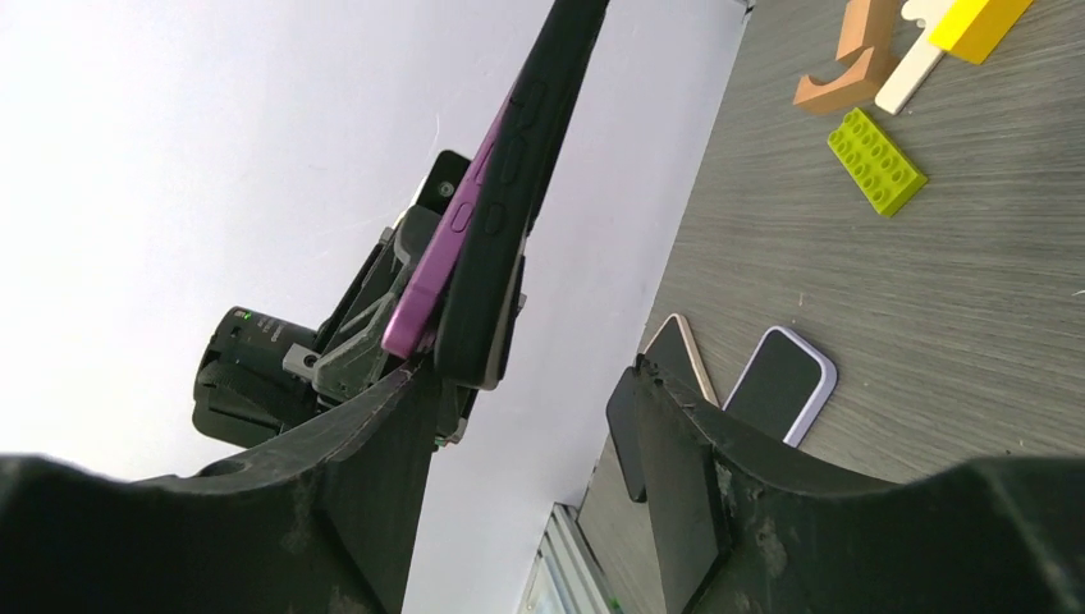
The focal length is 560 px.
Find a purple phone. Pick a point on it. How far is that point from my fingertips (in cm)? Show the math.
Where the fingertips would meet: pixel (534, 371), depth ≈ 14.9 cm
Purple phone: pixel (404, 331), depth ≈ 12.1 cm
Forward = object depth - fingertip depth = 12.1 - 14.9 = -2.8 cm
Right of the fingertips ≈ -2.8 cm
Down from the fingertips ≈ -1.2 cm
Total distance = √(forward² + right² + down²) = √((-2.8)² + (-2.8)² + (-1.2)²) = 4.1 cm
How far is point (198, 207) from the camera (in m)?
0.609
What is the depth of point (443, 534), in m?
0.740
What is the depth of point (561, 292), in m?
0.718
